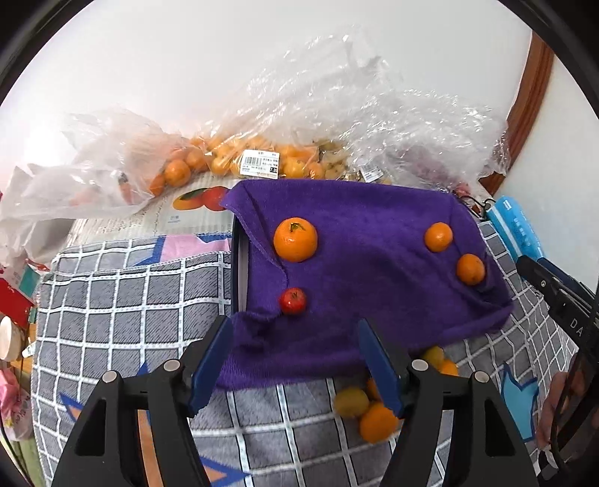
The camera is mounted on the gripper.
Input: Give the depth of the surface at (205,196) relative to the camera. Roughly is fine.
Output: 0.28 m
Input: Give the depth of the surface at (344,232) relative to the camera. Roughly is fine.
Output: 0.26 m
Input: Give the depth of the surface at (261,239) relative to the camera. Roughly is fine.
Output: 0.23 m
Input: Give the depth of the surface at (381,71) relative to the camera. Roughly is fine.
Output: 0.26 m
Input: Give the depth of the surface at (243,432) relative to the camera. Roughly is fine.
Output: 0.14 m
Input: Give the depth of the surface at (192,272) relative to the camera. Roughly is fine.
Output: 0.21 m
